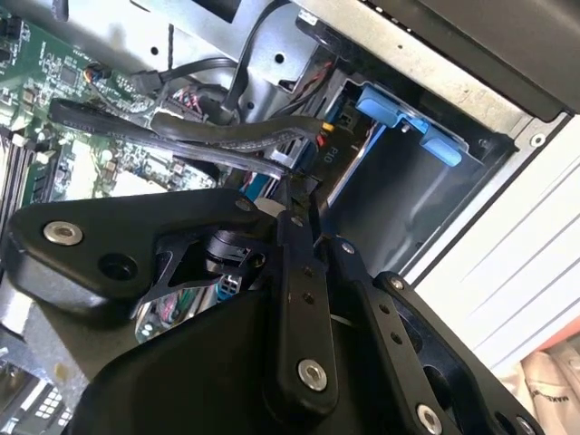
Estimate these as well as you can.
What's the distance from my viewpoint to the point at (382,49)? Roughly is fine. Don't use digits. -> one hundred seventeen millimetres
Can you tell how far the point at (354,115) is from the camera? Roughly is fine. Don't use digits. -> one hundred forty-five millimetres
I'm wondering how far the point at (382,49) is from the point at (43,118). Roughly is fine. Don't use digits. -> two hundred eighty-three millimetres
